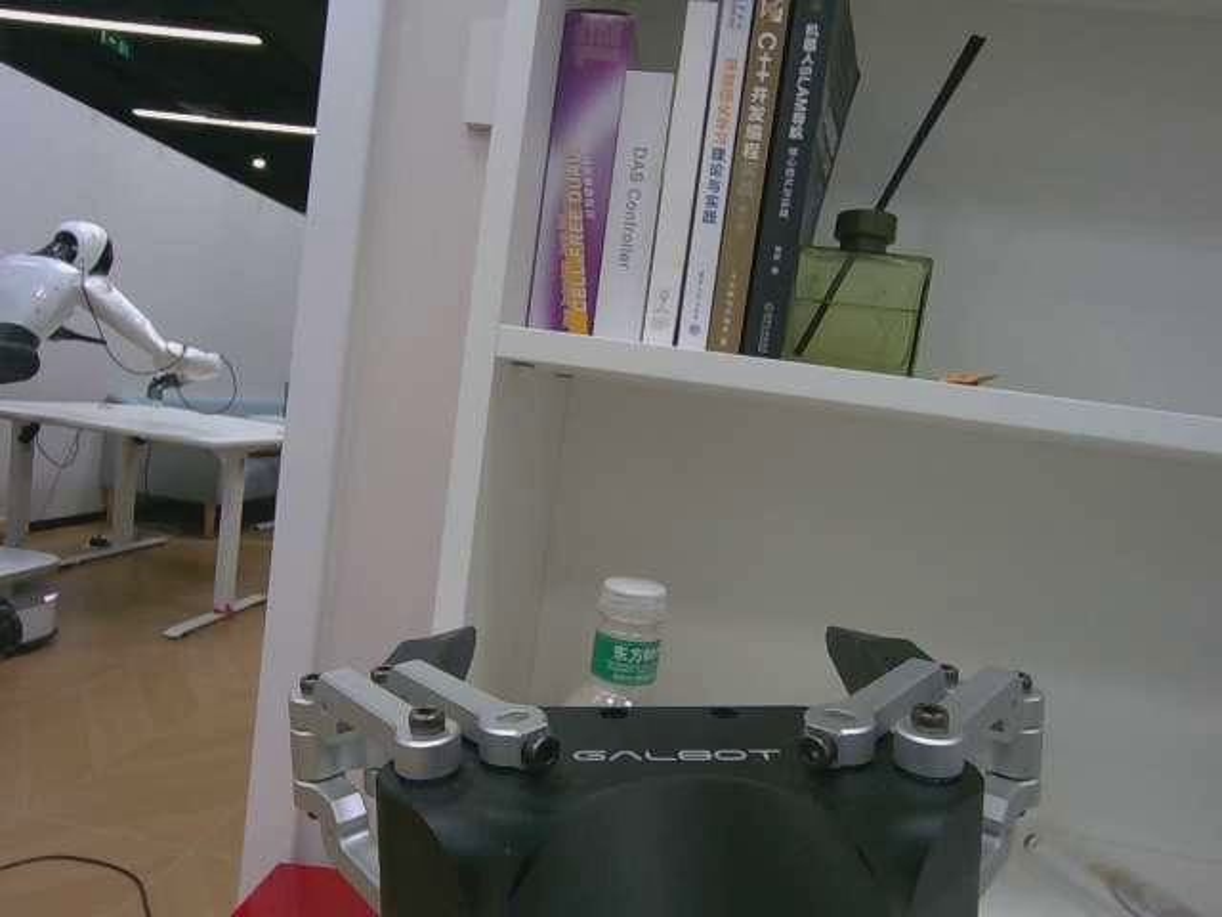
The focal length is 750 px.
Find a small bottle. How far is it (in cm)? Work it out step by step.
Position in the image: (625, 654)
Edge pixels: (594, 638), (660, 658)
Size in pixels = sqrt((660 - 594)**2 + (658 - 638)**2) = 69 px
Actual size ~ 4.1 cm
Distance = focal length * actual size / size in pixels = 750 * 4.1 / 69 = 44.6 cm
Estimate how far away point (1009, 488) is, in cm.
61.8
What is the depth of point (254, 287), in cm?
479.3
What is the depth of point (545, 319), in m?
0.47
